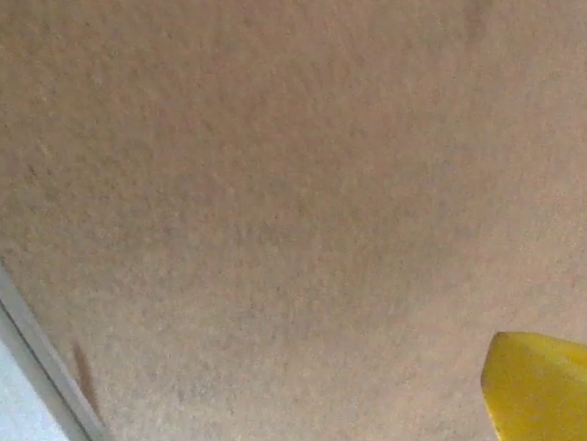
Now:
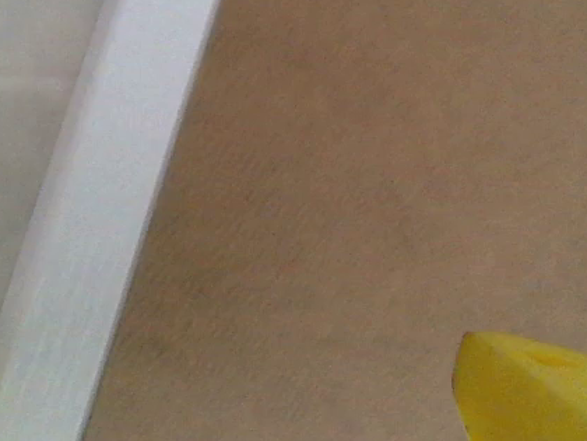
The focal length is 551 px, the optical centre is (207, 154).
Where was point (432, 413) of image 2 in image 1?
out of view
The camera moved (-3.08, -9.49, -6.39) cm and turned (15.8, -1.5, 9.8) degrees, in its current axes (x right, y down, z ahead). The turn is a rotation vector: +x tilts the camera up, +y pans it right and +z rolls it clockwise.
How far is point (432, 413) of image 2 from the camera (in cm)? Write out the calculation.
In image 1: out of view, so can't triangulate
Estimated depth: about 16.9 cm
